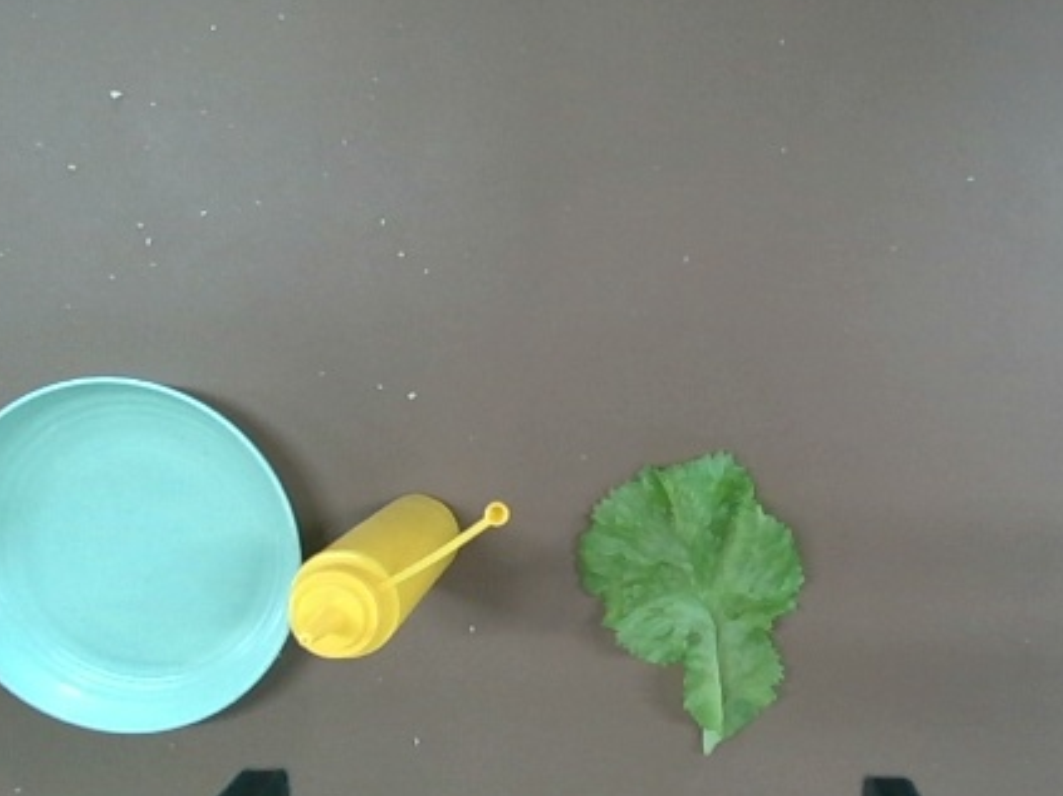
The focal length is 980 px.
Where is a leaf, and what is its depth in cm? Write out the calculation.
Pixel: (689, 566)
Opposite edges: (628, 482), (778, 687)
Span in pixels = √((778 - 628)² + (687 - 482)²) = 254 px
Real span ≈ 14.6 cm
Distance from the camera = focal length · real span / span in pixels = 980 · 14.6 / 254 = 56.3 cm
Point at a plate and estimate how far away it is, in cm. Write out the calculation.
Pixel: (116, 531)
Opposite edges: (87, 727), (144, 383)
Span in pixels = √((144 - 87)² + (727 - 383)²) = 349 px
Real span ≈ 19.7 cm
Distance from the camera = focal length · real span / span in pixels = 980 · 19.7 / 349 = 55.3 cm
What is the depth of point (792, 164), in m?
0.524
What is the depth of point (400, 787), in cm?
56.9
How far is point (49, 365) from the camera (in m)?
0.534
